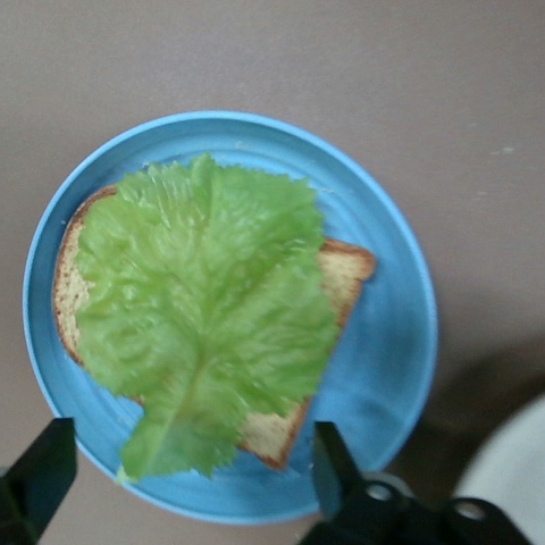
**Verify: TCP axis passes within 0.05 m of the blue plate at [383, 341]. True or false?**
false

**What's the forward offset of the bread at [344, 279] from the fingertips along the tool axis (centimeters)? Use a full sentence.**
The along-axis distance from the fingertips to the bread at [344, 279] works out to 3.0 cm.

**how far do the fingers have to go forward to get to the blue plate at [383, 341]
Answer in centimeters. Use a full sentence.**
The gripper's remaining advance to be level with the blue plate at [383, 341] is 3.6 cm.

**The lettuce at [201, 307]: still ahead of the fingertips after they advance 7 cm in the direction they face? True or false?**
false

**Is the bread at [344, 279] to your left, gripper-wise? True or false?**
false

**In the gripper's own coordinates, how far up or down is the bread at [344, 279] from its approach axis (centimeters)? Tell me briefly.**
Move the gripper 5.4 cm up.

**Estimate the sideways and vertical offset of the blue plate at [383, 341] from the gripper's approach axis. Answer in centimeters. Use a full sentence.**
It's 8.2 cm to the right and 2.6 cm up in the gripper's frame.

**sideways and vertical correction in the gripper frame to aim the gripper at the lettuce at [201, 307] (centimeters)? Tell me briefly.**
Go 0.1 cm to the right and 4.3 cm up.

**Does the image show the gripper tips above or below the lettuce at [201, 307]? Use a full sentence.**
The gripper tips appear below the lettuce at [201, 307] in the image.

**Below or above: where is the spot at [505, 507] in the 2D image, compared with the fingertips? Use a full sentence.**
The spot at [505, 507] appears below the fingertips in the 2D image.

